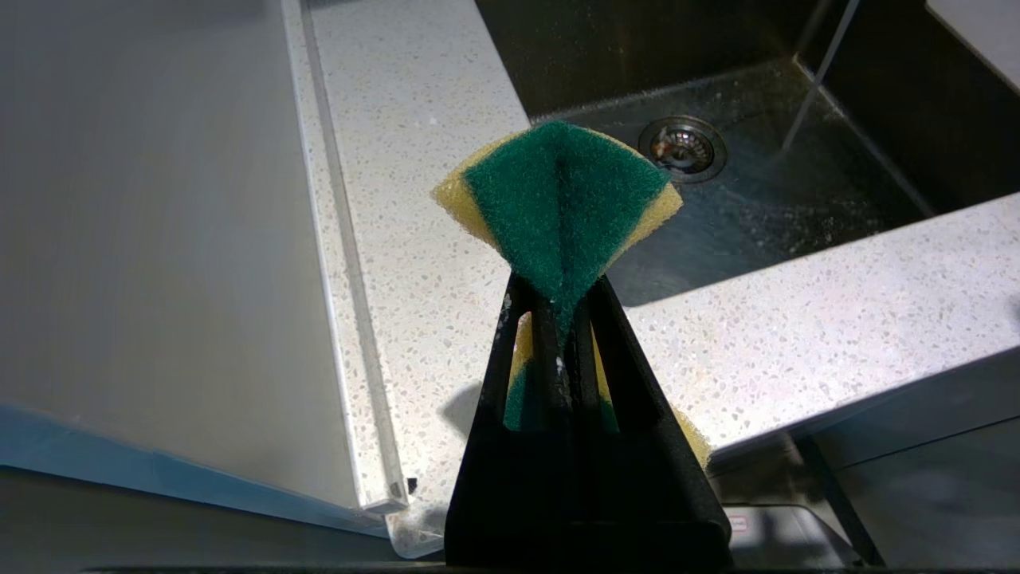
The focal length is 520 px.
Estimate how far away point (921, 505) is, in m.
0.81
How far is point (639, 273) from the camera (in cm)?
60.7
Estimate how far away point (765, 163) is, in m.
0.69
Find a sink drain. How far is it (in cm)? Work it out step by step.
Pixel: (681, 144)
Edge pixels: (654, 121), (717, 172)
Size in the image = √((717 - 654)² + (172 - 121)²) = 81 px
Real size ≈ 11.4 cm
Depth = focal length × real size / size in the image = 520 × 11.4 / 81 = 73.2 cm
